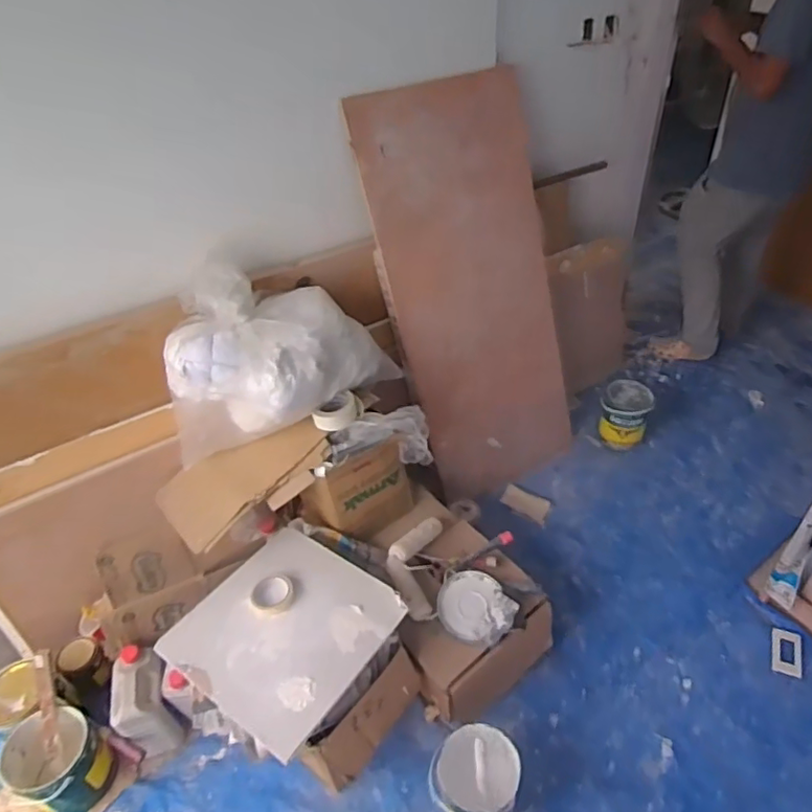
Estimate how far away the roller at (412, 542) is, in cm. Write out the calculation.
Edge pixels: (389, 558), (440, 519)
Real size ≈ 17.0 cm
Size in the image = √((440 - 389)² + (558 - 519)²) = 64 px
Focal length ≈ 610 px
Distance = focal length · real size / size in the image = 610 · 17.0 / 64 = 162.0 cm
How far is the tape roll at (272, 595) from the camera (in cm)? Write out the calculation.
Edge pixels: (250, 594), (294, 594)
Real size ≈ 10.0 cm
Size in the image = 294 - 250 = 44 px
Distance = focal length · real size / size in the image = 610 · 10.0 / 44 = 138.6 cm
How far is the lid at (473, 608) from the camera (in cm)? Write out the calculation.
Edge pixels: (436, 607), (519, 607)
Real size ≈ 20.4 cm
Size in the image = 519 - 436 = 83 px
Distance = focal length · real size / size in the image = 610 · 20.4 / 83 = 149.9 cm
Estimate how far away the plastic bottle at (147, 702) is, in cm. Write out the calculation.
Edge pixels: (122, 647), (161, 758)
Real size ≈ 27.6 cm
Size in the image = √((161 - 122)² + (758 - 647)²) = 118 px
Distance = focal length · real size / size in the image = 610 · 27.6 / 118 = 142.7 cm
